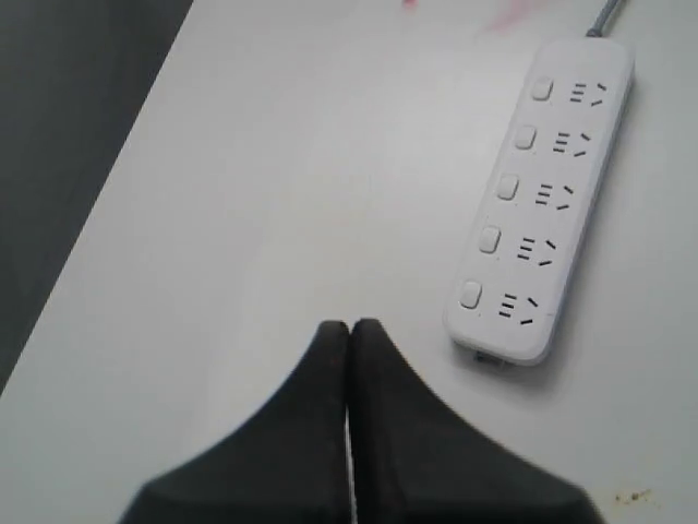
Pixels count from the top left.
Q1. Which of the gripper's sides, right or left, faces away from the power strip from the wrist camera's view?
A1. Left

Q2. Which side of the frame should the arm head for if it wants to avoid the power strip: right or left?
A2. Left

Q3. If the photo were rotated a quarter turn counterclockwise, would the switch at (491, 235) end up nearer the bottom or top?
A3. Top

